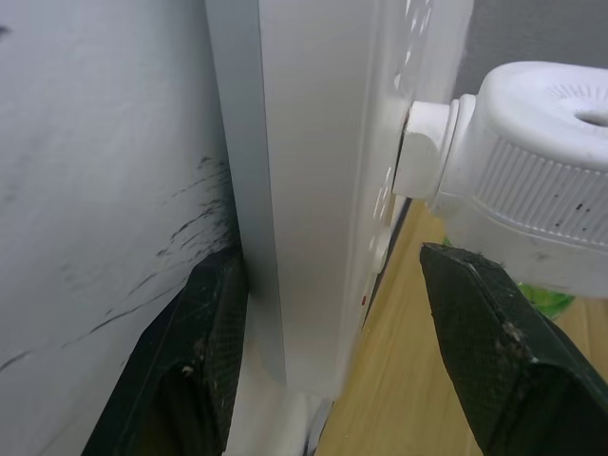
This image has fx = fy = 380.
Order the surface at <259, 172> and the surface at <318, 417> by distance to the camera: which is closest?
the surface at <259, 172>
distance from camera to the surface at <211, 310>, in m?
0.066 meters
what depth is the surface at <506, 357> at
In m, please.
0.060 meters
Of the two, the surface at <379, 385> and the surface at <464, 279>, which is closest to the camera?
the surface at <464, 279>
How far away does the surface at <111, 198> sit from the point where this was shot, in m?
0.064 meters
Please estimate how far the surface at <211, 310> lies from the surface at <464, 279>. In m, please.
0.048 meters
